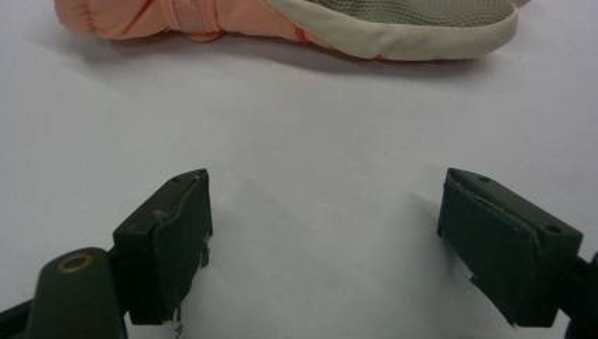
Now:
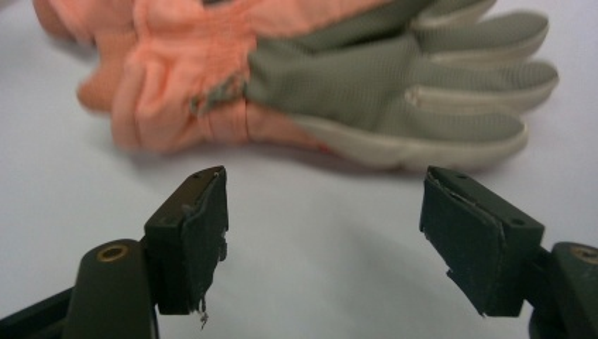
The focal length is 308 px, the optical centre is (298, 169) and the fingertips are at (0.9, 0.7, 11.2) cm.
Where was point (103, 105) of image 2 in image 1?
out of view
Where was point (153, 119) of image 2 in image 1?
out of view
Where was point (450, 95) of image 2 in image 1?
out of view
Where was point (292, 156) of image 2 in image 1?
[266, 51]
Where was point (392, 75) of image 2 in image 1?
out of view
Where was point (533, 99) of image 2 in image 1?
out of view
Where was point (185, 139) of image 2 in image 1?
[144, 23]
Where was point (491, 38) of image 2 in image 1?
out of view
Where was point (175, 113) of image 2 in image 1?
out of view
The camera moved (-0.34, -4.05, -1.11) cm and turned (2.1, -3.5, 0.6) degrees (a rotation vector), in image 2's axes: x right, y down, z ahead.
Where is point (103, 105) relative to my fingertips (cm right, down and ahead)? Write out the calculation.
In image 1: out of view, so can't triangulate
Depth by eye ≈ 15.6 cm
Right of the camera = (x − centre x) × depth / focal length = (103 − 298) × 15.6 / 308 = -9.9 cm
Down from the camera = (y − centre y) × depth / focal length = (105 − 169) × 15.6 / 308 = -3.2 cm
Offset = (right, down, depth) − fingertips = (-9.9, -3.2, 15.6) − (0.9, 0.7, 11.2) = (-10.8, -3.9, 4.4) cm
Is that point where the fingertips would close? no
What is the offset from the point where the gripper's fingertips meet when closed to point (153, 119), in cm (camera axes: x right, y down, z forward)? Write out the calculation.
In image 1: out of view, so can't triangulate
Depth by eye ≈ 14.2 cm
Right of the camera = (x − centre x) × depth / focal length = (153 − 298) × 14.2 / 308 = -6.7 cm
Down from the camera = (y − centre y) × depth / focal length = (119 − 169) × 14.2 / 308 = -2.3 cm
Offset = (right, down, depth) − fingertips = (-6.7, -2.3, 14.2) − (0.9, 0.7, 11.2) = (-7.6, -3.0, 3.0) cm
Is that point where the fingertips would close? no
